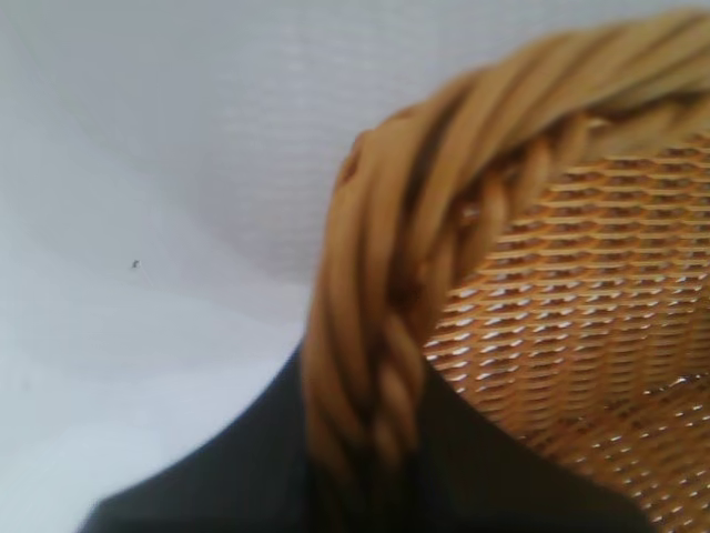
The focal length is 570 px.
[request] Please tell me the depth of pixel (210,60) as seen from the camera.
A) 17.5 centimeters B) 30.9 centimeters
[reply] A
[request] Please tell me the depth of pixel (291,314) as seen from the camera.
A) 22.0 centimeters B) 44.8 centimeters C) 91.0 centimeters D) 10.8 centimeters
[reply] A
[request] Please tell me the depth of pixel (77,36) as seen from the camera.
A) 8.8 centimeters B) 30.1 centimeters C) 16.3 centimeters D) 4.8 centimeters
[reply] C
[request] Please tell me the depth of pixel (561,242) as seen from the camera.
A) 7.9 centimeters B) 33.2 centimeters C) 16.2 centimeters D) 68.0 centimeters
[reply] C
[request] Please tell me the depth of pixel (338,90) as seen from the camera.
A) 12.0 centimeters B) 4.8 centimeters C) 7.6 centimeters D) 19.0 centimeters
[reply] D
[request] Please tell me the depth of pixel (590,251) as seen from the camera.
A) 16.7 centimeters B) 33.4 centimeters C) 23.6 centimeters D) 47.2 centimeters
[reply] A
